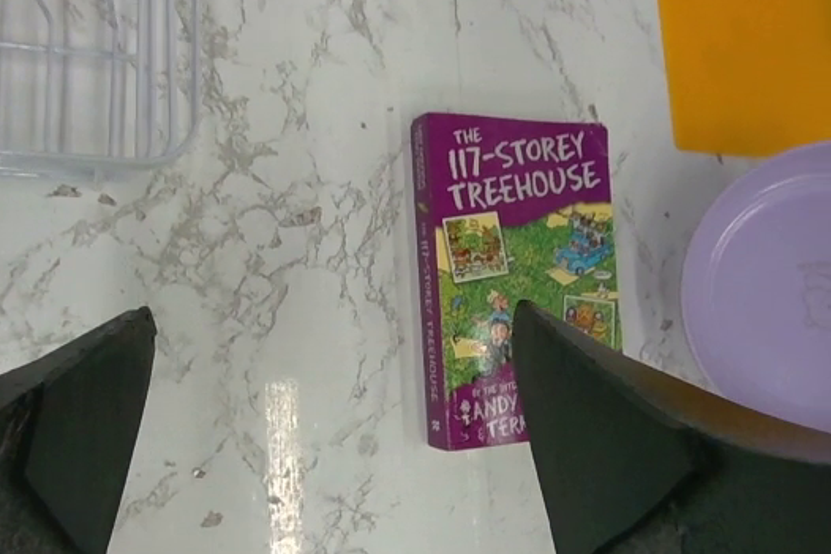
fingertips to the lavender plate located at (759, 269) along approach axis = 0.17 m.
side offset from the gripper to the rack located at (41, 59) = Left 0.15 m.
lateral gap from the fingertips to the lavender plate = Right 0.29 m.
